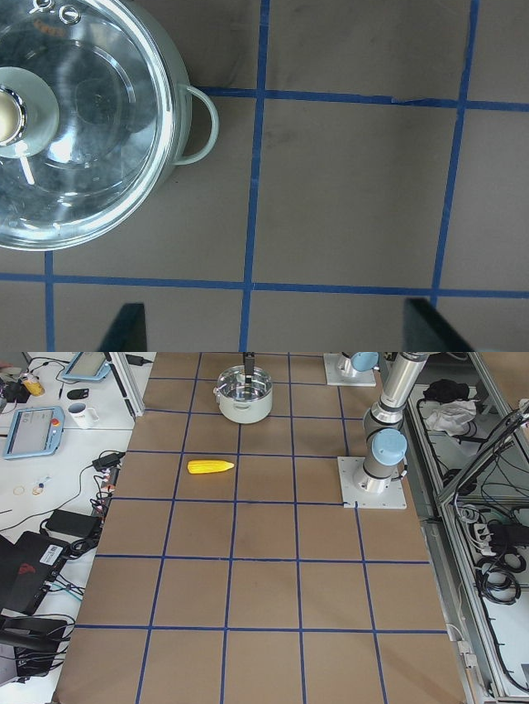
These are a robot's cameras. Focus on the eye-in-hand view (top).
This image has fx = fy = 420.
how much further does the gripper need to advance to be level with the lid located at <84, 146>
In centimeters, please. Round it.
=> Roughly 23 cm.
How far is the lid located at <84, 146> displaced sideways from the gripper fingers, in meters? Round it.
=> I'd say 0.15 m to the left.
